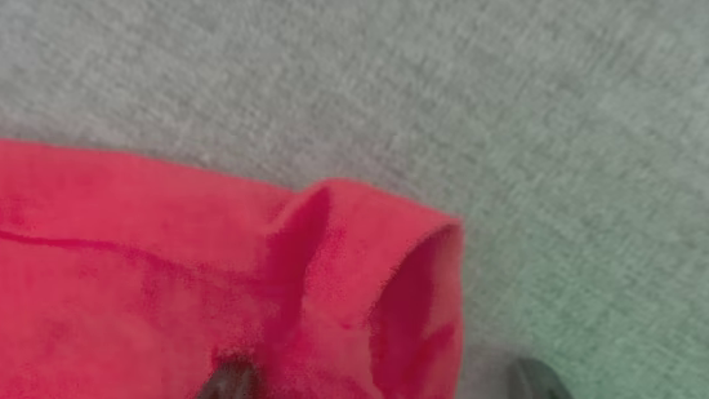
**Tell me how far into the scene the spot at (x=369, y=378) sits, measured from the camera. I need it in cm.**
9.0 cm

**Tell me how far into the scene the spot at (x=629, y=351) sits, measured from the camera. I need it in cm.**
9.5 cm

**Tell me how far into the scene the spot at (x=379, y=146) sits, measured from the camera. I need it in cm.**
9.8 cm

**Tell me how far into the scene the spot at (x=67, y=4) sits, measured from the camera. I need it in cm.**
10.0 cm

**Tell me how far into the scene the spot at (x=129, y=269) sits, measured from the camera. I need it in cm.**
9.5 cm

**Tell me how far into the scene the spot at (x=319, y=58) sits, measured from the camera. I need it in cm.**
9.9 cm

